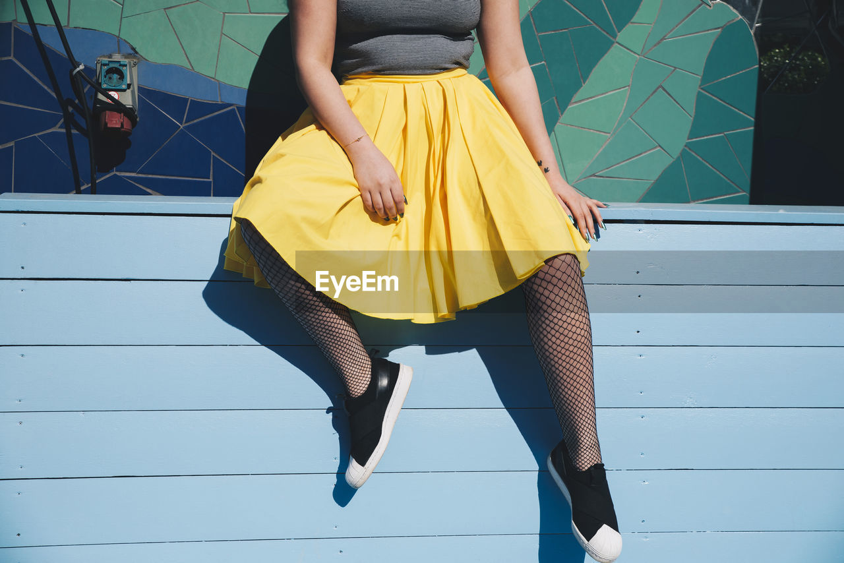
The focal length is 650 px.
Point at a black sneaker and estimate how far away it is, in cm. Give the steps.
Location: (376, 416)
Endpoints: (352, 485), (394, 362)
Apparent size = √((394 − 352)² + (485 − 362)²) = 130 px
Physical size ≈ 23.3 cm
Depth = focal length × physical size ÷ apparent size = 650 × 23.3 ÷ 130 = 116.5 cm
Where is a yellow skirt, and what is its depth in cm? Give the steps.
Location: (444, 207)
Endpoints: (234, 207), (555, 198)
Apparent size = √((555 − 234)² + (207 − 198)²) = 321 px
Physical size ≈ 55.5 cm
Depth = focal length × physical size ÷ apparent size = 650 × 55.5 ÷ 321 = 112.4 cm
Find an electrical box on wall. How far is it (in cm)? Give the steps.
Location: (118, 89)
Endpoints: (113, 134), (118, 53)
Apparent size = √((118 − 113)² + (134 − 53)²) = 81 px
Physical size ≈ 18.2 cm
Depth = focal length × physical size ÷ apparent size = 650 × 18.2 ÷ 81 = 146.0 cm
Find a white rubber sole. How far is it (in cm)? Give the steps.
Location: (386, 430)
Endpoints: (353, 488), (412, 368)
Apparent size = √((412 − 353)² + (488 − 368)²) = 134 px
Physical size ≈ 24.0 cm
Depth = focal length × physical size ÷ apparent size = 650 × 24.0 ÷ 134 = 116.4 cm
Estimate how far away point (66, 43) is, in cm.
142.3
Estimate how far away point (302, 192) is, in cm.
107.9
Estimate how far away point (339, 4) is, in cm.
115.9
